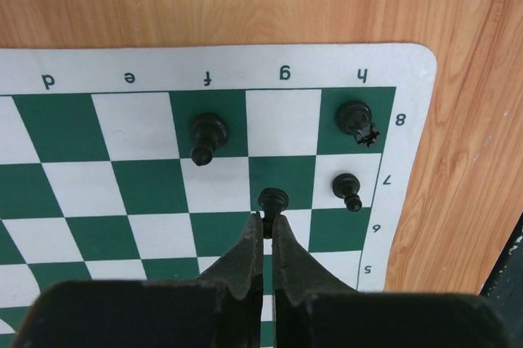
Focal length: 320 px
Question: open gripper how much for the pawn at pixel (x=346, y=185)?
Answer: 1.3 centimeters.

